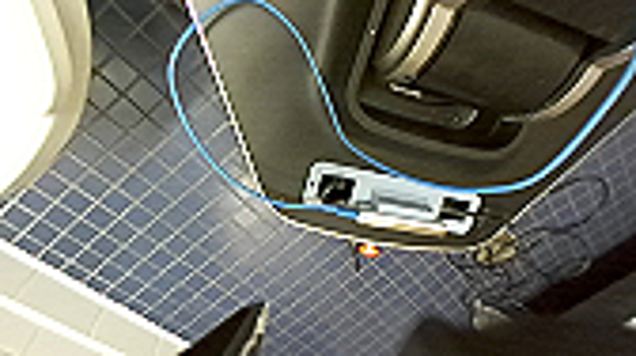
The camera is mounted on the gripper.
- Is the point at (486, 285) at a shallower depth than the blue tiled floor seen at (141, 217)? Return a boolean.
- false
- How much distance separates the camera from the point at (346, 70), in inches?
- Approximately 12.7 in.
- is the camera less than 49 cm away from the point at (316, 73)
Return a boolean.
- true
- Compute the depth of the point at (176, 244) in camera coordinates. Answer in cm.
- Somewhere near 75.9 cm.
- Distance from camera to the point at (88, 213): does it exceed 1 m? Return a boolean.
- false
